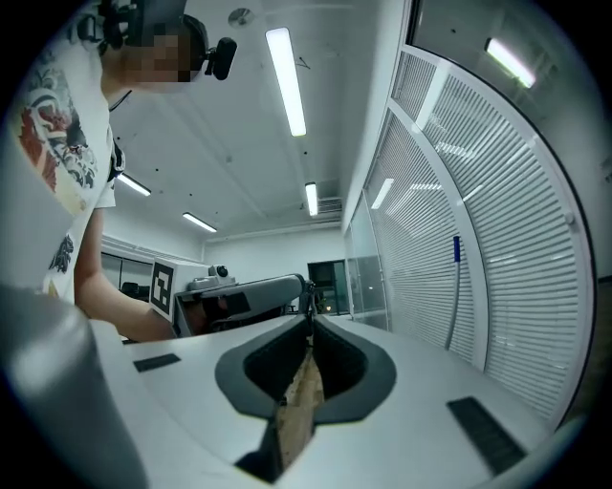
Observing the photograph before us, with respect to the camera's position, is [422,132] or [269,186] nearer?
[422,132]

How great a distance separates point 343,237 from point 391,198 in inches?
122.17

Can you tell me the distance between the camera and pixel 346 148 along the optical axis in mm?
2336

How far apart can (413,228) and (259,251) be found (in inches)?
172.14

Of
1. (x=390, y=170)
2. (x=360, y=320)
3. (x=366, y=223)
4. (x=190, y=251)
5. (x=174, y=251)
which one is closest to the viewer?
(x=390, y=170)

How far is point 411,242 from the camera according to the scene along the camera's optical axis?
1005mm

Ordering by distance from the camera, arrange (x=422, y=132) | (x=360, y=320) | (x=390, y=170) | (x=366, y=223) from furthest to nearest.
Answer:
(x=360, y=320) > (x=366, y=223) > (x=390, y=170) > (x=422, y=132)

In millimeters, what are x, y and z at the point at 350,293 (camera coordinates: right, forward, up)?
(1195, 4004, -1409)

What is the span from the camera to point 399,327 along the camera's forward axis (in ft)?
4.067

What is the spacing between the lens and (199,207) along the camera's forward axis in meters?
3.557

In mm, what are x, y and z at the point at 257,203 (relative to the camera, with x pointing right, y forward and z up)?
(-1526, 4052, 1229)

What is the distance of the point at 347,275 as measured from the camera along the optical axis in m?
4.230

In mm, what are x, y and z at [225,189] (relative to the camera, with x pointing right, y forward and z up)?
(-2095, 3175, 1393)

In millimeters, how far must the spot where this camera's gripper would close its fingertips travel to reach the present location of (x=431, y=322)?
1175

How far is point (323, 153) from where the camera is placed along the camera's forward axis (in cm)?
279.9

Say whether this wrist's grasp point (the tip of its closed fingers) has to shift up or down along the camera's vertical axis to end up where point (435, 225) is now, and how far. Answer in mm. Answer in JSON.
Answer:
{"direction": "up", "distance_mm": 173}

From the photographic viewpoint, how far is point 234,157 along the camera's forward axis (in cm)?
241.9

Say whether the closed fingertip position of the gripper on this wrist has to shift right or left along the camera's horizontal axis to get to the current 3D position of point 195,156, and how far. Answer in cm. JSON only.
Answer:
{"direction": "left", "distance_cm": 218.2}

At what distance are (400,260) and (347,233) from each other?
2.482 metres

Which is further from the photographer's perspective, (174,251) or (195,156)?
(174,251)

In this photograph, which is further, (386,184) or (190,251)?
(190,251)

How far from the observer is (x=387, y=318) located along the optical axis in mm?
1537

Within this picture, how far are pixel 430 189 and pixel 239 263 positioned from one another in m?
4.982

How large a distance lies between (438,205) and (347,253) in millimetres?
3307

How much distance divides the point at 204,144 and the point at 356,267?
3851mm

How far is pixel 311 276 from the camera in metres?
4.605

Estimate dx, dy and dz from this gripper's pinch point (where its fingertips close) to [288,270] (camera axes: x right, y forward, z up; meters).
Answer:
(-0.647, 4.319, -0.740)
